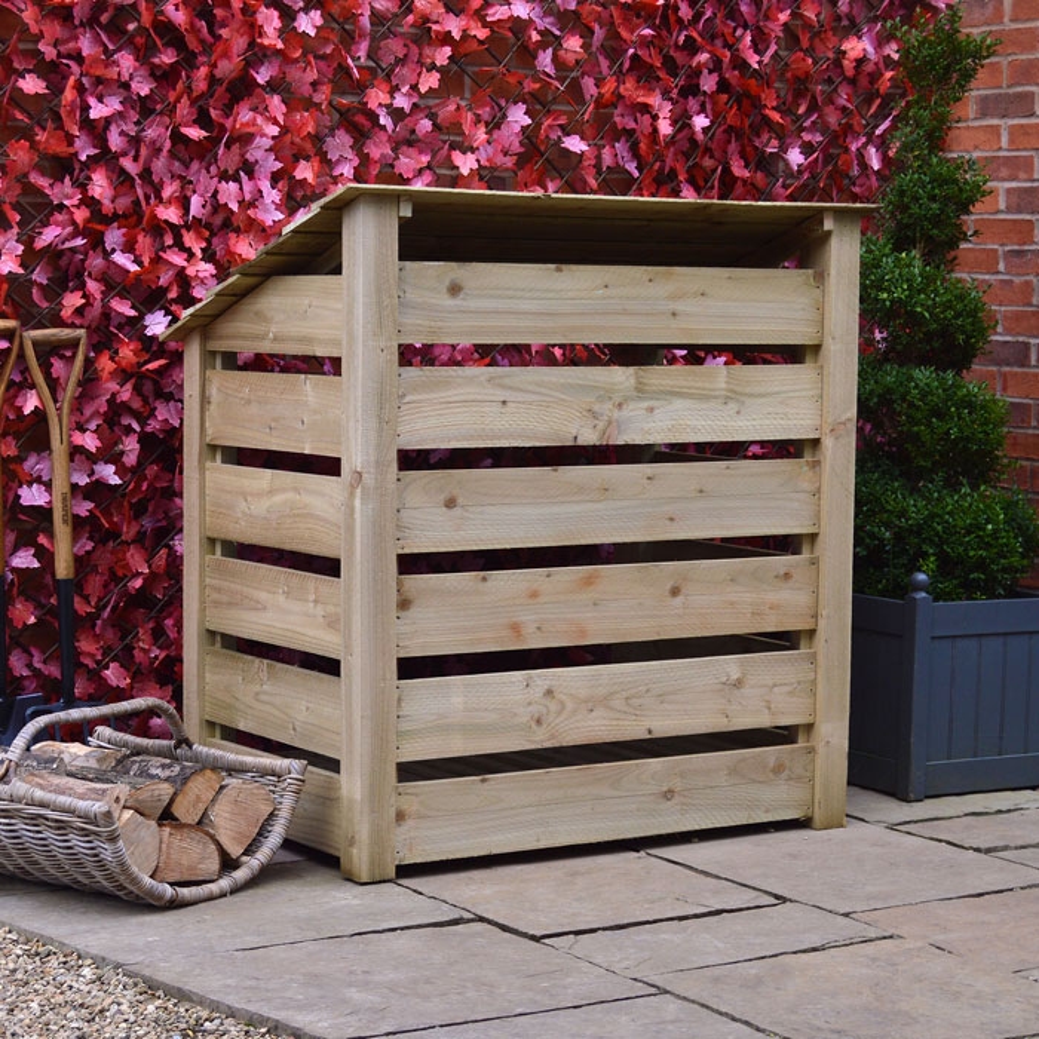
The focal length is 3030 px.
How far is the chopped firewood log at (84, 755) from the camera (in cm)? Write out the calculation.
Opposite edges: (30, 748), (121, 759)
Actual size ~ 18.5 cm
Size in the image = sqrt((121 - 30)**2 + (759 - 748)**2) = 92 px
Depth = focal length * actual size / size in the image = 3030 * 18.5 / 92 = 609.3 cm
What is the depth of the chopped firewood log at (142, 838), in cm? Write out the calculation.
Opposite edges: (138, 813), (138, 873)
Actual size ~ 11.1 cm
Size in the image = 873 - 813 = 60 px
Depth = focal length * actual size / size in the image = 3030 * 11.1 / 60 = 560.5 cm
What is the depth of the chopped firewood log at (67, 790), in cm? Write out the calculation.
Opposite edges: (25, 775), (122, 809)
Actual size ~ 19.2 cm
Size in the image = sqrt((122 - 25)**2 + (809 - 775)**2) = 103 px
Depth = focal length * actual size / size in the image = 3030 * 19.2 / 103 = 564.8 cm
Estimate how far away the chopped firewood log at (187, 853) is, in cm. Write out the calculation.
Opposite edges: (154, 870), (221, 870)
Actual size ~ 12.8 cm
Size in the image = 221 - 154 = 67 px
Depth = focal length * actual size / size in the image = 3030 * 12.8 / 67 = 578.9 cm
